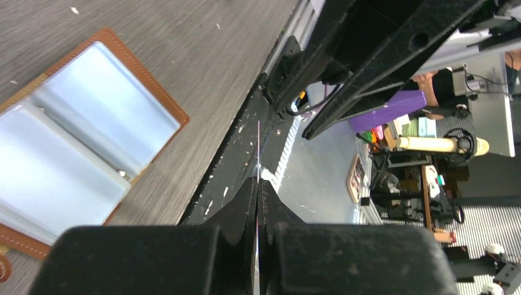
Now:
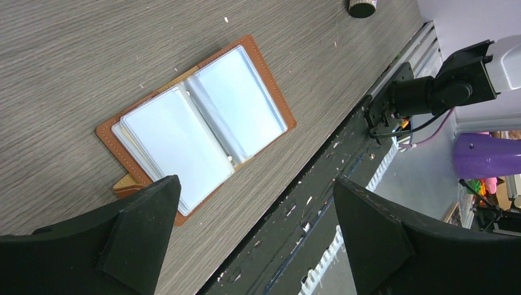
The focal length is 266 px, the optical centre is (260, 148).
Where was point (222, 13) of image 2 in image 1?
[65, 2]
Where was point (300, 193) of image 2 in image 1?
[214, 188]
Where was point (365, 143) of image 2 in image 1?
[269, 121]
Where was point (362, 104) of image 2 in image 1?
[258, 84]
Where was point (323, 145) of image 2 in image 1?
[228, 133]
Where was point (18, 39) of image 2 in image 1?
out of view
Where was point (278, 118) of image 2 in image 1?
[167, 117]
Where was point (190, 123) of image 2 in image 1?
[54, 145]
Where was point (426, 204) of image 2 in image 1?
[333, 162]
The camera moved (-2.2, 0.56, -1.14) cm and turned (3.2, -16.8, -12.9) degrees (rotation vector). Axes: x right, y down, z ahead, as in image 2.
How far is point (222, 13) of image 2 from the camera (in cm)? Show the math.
Same point in image 1: (65, 2)
Lens distortion: small
Without the rotation = (65, 2) rotated by (-3.2, 16.8, 12.9) degrees = (197, 12)
Parallax in x = 197 − 222 = -25 px
Pixels from centre = 197 − 260 = -63 px
Depth = (focal length × move right − pixels from centre × move ahead) ÷ parallax = (266 × (-2.2) − (-63) × (-1.14)) ÷ (-25) = (-585.2 − 71.82) ÷ (-25) = -657.02 ÷ (-25) = 26.3 cm
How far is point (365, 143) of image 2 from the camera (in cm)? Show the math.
Same point in image 1: (269, 121)
Lens distortion: small
Without the rotation = (269, 121) rotated by (-3.2, 16.8, 12.9) degrees = (354, 147)
Parallax in x = 354 − 365 = -11 px
Pixels from centre = 354 − 260 = 94 px
Depth = (focal length × move right − pixels from centre × move ahead) ÷ parallax = (266 × (-2.2) − 94 × (-1.14)) ÷ (-11) = (-585.2 − (-107.16)) ÷ (-11) = -478.04 ÷ (-11) = 43.5 cm
